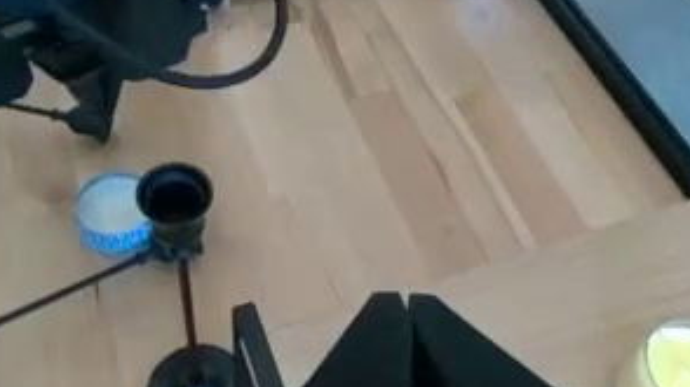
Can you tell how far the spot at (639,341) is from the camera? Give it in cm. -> 40.0 centimeters.
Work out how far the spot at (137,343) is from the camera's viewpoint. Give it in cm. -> 52.8 centimeters.
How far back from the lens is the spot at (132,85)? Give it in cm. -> 66.8 centimeters.
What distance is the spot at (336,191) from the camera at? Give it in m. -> 0.620 meters.
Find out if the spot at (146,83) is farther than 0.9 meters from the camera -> No.
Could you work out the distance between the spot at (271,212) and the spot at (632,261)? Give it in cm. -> 28.2 centimeters.
